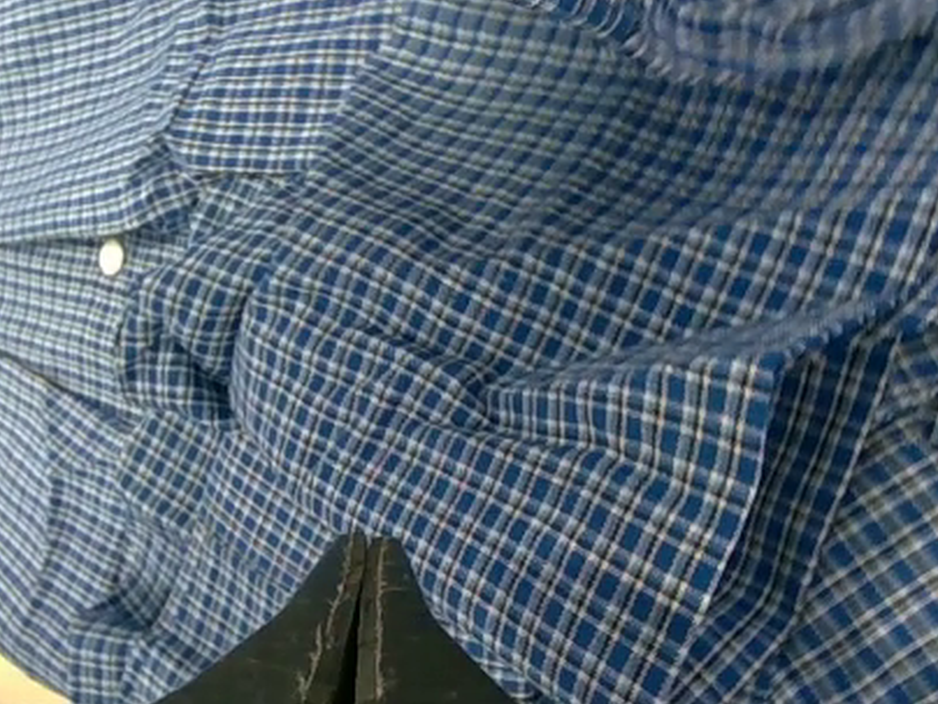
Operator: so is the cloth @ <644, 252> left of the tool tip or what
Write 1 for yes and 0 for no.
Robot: 0
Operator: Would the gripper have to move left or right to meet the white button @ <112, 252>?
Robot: Left
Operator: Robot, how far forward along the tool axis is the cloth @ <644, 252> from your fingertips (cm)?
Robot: 6.9 centimeters
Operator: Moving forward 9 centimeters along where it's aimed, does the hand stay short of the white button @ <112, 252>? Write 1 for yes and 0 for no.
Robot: 1
